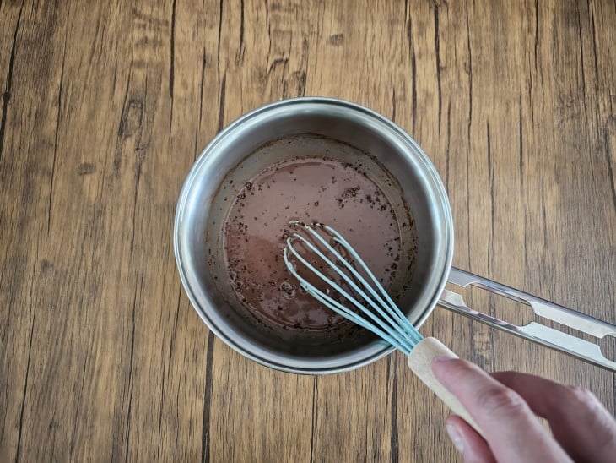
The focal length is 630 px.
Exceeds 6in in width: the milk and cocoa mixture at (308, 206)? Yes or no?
No.

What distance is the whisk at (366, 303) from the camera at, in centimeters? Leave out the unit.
38.7

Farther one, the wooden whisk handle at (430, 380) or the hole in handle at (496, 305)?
hole in handle

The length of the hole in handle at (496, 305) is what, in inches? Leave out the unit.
2.3

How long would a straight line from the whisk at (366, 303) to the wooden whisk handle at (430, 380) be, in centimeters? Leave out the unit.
8.2

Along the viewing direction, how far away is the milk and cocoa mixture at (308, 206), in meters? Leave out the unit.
0.404

